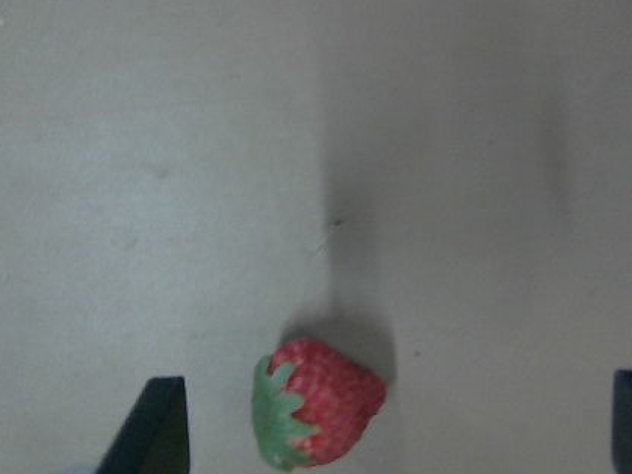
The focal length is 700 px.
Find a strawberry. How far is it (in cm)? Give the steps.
Location: (318, 402)
Edge pixels: (268, 462), (341, 353)
Apparent span = √((341 - 268)² + (462 - 353)²) = 131 px
Physical span ≈ 3.3 cm
Depth = focal length × physical span / apparent span = 700 × 3.3 / 131 = 17.6 cm
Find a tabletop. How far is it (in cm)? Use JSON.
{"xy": [312, 74], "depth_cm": 19.0}
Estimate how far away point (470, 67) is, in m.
0.19
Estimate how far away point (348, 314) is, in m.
0.20
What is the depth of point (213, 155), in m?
0.20
